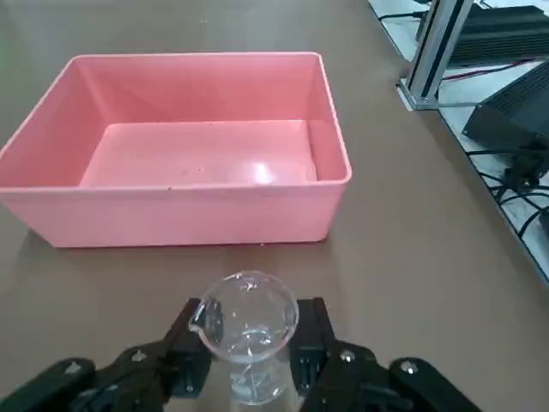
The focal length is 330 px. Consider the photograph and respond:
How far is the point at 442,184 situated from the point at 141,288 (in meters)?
0.377

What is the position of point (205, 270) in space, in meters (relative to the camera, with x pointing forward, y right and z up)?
(0.342, -0.074, -0.063)

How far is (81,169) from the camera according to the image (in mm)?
420

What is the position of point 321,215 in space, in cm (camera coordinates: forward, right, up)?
(32.1, 4.2, -0.5)

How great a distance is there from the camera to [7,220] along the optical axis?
38.1 centimetres

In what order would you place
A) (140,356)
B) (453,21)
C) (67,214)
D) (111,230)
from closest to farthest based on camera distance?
(140,356), (67,214), (111,230), (453,21)

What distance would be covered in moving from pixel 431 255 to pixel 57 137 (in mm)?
441

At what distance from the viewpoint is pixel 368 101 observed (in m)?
0.547

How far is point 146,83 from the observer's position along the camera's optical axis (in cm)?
45.3

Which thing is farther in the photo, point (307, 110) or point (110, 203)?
point (307, 110)

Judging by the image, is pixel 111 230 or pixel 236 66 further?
pixel 236 66

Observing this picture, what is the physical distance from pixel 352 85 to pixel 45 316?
0.543 meters

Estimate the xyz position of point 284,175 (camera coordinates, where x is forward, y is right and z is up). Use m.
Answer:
(0.429, 0.009, 0.044)

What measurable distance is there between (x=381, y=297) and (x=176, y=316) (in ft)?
0.651

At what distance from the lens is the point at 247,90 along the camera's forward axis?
18.32 inches

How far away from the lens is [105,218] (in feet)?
1.019

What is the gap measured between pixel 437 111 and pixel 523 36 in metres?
0.261

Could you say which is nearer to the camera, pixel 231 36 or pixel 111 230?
pixel 111 230

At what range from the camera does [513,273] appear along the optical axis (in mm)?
344

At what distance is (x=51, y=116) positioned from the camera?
0.369 meters

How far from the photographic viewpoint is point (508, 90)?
0.472 metres

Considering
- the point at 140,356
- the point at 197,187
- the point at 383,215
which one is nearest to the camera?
the point at 140,356

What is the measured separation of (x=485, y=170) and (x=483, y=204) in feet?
0.230
